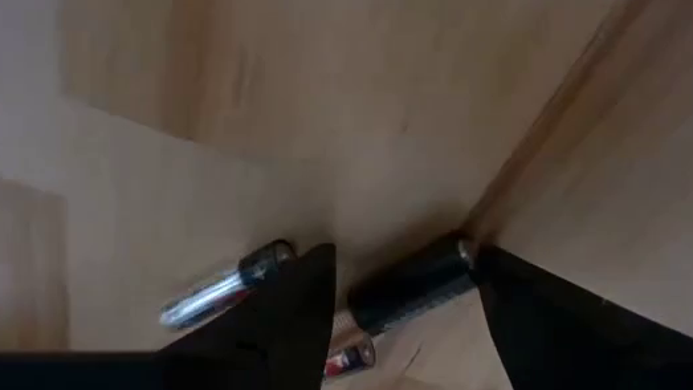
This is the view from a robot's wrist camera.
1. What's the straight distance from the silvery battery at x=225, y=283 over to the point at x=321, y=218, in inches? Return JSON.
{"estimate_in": 1.3}
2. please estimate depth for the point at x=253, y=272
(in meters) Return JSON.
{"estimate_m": 0.111}
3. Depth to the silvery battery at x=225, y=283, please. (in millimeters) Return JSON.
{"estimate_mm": 116}
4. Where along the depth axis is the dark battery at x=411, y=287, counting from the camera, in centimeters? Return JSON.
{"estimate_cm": 10.7}
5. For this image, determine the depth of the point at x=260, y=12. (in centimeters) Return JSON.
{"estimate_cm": 7.9}
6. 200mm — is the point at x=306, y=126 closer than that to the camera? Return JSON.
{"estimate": true}
